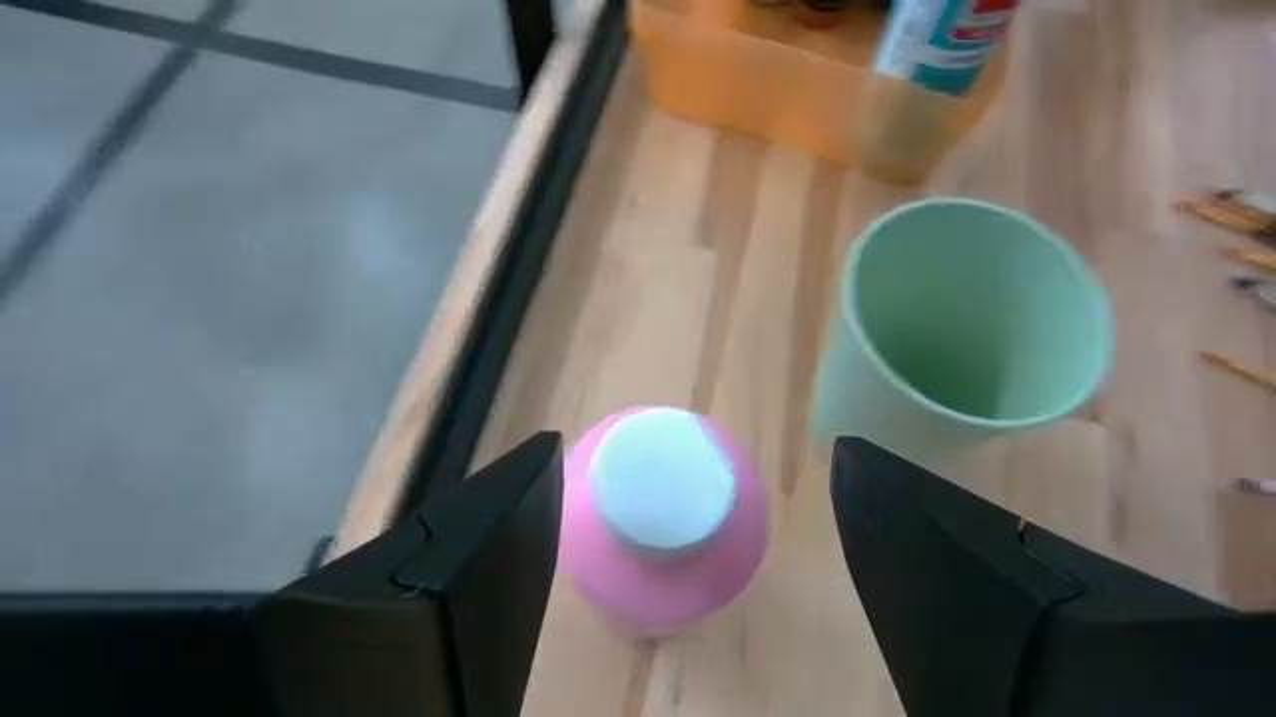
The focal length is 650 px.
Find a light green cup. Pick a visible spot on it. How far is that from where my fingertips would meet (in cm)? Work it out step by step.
Where the fingertips would meet: at (702, 477), depth: about 11.0 cm
Light green cup: at (967, 349), depth: about 25.9 cm
Ahead = object depth - fingertip depth = 25.9 - 11.0 = 14.9 cm
Right of the fingertips: about 12.1 cm
Down from the fingertips: about -2.5 cm
Straight-line distance = sqrt(ahead^2 + right^2 + down^2) = sqrt(14.9^2 + 12.1^2 + (-2.5)^2) = 19.4 cm
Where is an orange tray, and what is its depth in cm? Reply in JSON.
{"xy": [768, 78], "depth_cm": 32.4}
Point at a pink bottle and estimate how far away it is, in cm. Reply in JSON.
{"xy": [662, 548], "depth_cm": 11.4}
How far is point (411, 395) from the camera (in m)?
0.290
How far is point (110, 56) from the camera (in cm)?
157.7
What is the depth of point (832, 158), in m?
0.356
